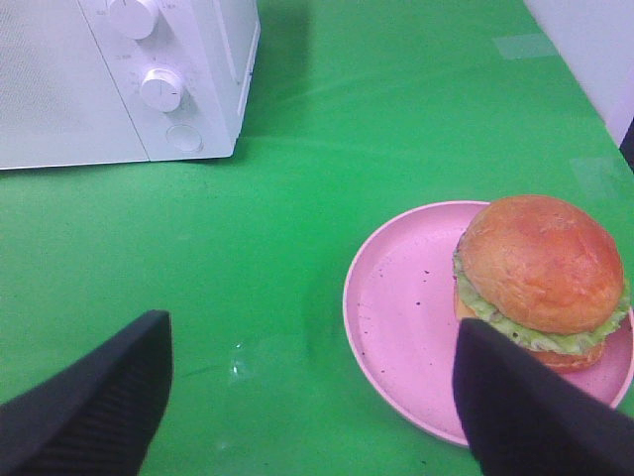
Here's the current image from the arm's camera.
> Camera-to-pixel column 137, row 169 range?
roughly 54.5 centimetres
> Camera-to-pixel column 57, row 419 range?
roughly 7.0 centimetres
> Camera-to-pixel column 223, row 191 range?
roughly 51.3 centimetres
